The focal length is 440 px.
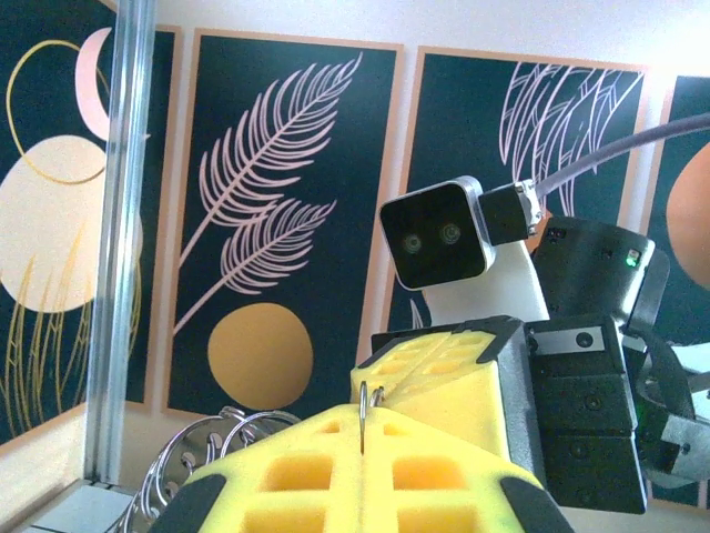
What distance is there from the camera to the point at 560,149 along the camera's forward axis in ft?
2.068

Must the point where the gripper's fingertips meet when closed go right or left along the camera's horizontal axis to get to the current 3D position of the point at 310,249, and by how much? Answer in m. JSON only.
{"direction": "left", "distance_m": 0.068}

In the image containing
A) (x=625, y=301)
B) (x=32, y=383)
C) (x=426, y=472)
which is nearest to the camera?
(x=426, y=472)

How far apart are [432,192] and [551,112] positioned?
0.545 m

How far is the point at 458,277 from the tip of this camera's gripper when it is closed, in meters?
0.108

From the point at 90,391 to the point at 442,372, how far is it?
75.7cm

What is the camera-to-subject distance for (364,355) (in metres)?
0.694

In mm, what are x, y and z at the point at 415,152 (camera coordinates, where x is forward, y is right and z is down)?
(656, 94, -174)

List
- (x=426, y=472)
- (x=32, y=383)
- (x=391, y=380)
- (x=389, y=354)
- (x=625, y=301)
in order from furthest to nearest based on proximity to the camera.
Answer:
1. (x=32, y=383)
2. (x=625, y=301)
3. (x=389, y=354)
4. (x=391, y=380)
5. (x=426, y=472)

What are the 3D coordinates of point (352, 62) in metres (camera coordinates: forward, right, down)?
(0.653, -0.001, -0.308)

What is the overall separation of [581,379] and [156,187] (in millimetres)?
702

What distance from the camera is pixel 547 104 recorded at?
24.66 inches

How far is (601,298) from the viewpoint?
0.223 metres

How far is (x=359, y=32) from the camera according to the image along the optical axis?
2.124 ft

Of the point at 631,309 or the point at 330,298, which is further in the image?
the point at 330,298

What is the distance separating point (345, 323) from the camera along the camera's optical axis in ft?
2.274

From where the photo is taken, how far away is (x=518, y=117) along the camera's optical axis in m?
0.633

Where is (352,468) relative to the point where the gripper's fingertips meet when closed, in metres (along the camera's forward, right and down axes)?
(-0.027, -0.002, -0.004)

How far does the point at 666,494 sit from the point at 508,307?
683 mm

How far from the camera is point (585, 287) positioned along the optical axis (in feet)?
0.738

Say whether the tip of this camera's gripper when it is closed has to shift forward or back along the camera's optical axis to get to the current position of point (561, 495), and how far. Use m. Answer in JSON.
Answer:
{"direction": "forward", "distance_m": 0.059}

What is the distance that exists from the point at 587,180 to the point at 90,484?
0.894 metres

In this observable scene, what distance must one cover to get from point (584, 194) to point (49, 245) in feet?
2.475

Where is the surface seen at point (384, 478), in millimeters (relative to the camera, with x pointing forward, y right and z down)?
(64, 5, 31)

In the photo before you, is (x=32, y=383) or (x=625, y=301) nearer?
(x=625, y=301)

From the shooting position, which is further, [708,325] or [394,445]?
[708,325]

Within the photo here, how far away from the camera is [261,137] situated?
0.681 m
